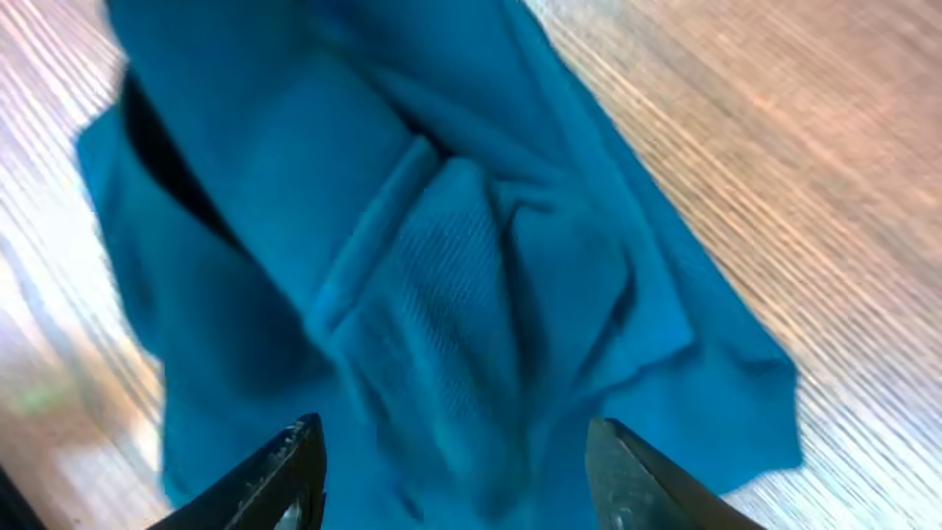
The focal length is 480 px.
TCP correction for the blue cloth near <387, 243> (inches)	left by 1.1, up by 0.4
the blue cloth near <387, 243> forward separation from the gripper tips along the gripper's axis (inches)	3.1
